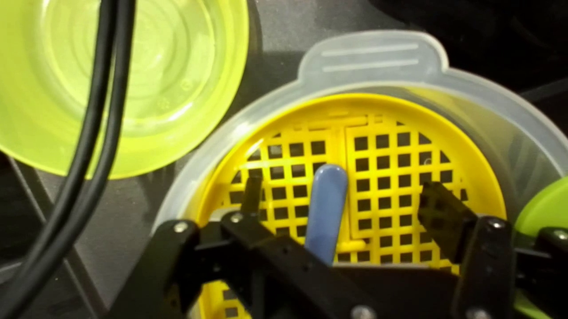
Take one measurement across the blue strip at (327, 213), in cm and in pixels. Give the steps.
Actual span: about 1.7 cm
Edge pixels: (308, 211), (342, 216)
Span in the image = sqrt((342 - 308)^2 + (216 - 211)^2) = 34 px
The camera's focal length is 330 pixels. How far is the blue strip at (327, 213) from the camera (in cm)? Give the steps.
Depth = focal length * actual span / span in the image = 330 * 1.7 / 34 = 16.5 cm
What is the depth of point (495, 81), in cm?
18.1
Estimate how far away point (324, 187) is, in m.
0.159
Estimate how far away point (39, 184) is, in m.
0.181
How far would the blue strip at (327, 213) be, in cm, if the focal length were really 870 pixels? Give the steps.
Depth = focal length * actual span / span in the image = 870 * 1.7 / 34 = 43.5 cm
